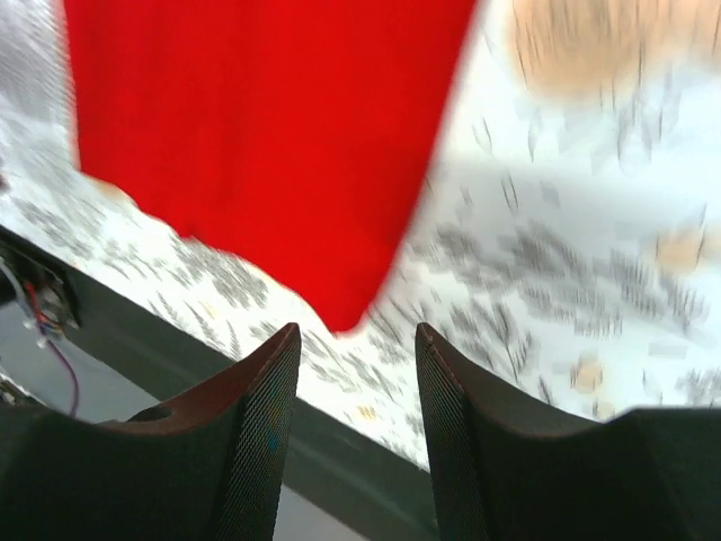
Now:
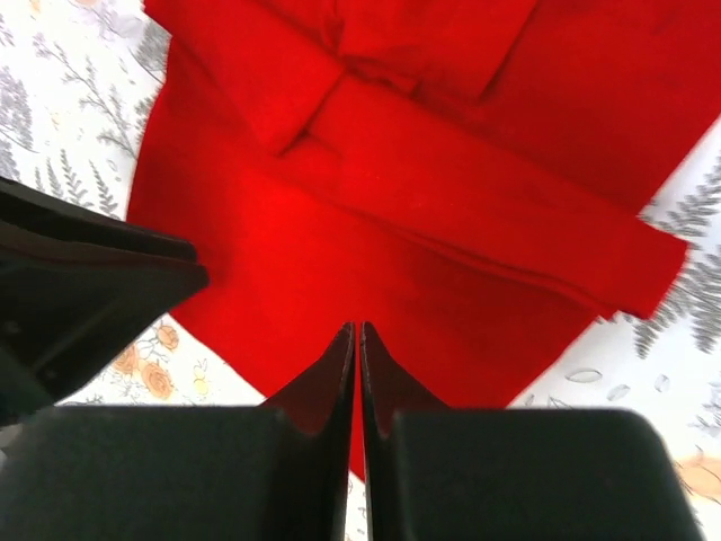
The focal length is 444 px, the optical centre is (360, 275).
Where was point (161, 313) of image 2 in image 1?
moved
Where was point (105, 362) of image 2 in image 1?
moved
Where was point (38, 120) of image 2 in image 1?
out of view
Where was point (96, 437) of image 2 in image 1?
on the gripper
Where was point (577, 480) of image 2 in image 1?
on the gripper
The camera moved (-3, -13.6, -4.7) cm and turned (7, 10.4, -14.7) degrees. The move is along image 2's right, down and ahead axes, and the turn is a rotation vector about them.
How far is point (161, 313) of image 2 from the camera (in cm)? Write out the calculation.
Same point in image 1: it moved, so can't triangulate
Depth ≈ 19.6 cm
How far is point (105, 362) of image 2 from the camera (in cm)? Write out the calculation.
Same point in image 1: it moved, so can't triangulate
Depth ≈ 18.0 cm
